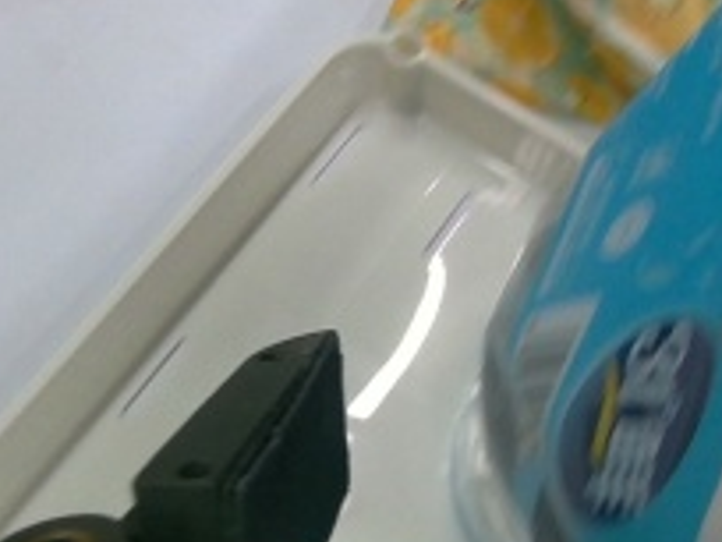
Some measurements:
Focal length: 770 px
Q: Estimate depth: pixel x=461, y=472. Give it in m. Roughly is fine.
A: approximately 0.29 meters
Q: I need to know which is nearer the camera, the tray at pixel x=122, y=317 or pixel x=157, y=15.
A: the tray at pixel x=122, y=317
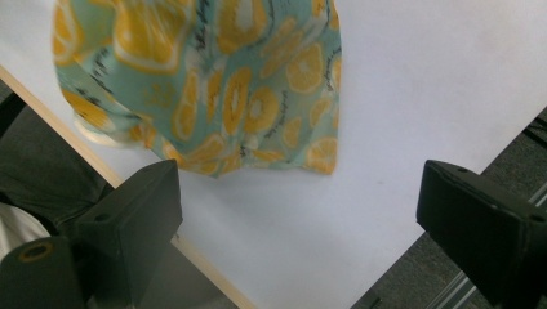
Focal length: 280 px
Q: Estimate depth: the bag at pixel x=213, y=84. Give it in m. Roughly is fine.
A: approximately 0.16 meters
Q: I need to know which is nearer the camera, pixel x=512, y=228 or pixel x=194, y=62.
A: pixel x=512, y=228
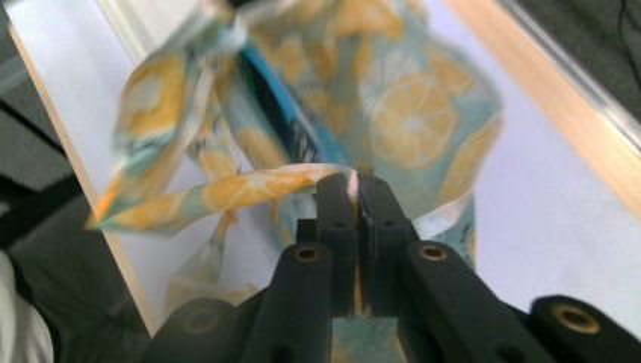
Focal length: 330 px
Q: Estimate depth: pixel x=43, y=97. Give it in m. Roughly is fine.
A: approximately 0.43 meters
Q: I need to know which is nearer the camera, pixel x=111, y=316 or pixel x=543, y=114.
A: pixel x=543, y=114
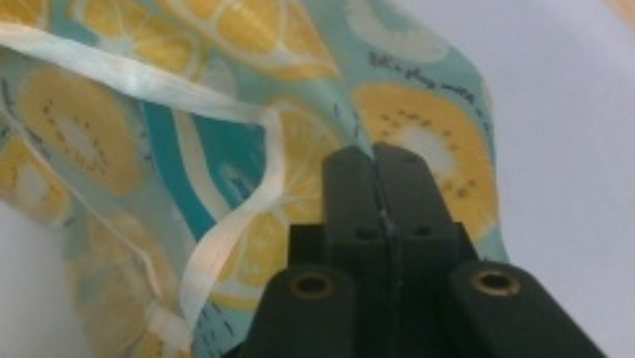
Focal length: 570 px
Q: Estimate depth: the bag at pixel x=158, y=53. Give it in m. Roughly is fine.
A: approximately 0.12 meters
Q: I need to know which is nearer the camera, pixel x=419, y=325 or the white strap at pixel x=158, y=87.
A: pixel x=419, y=325
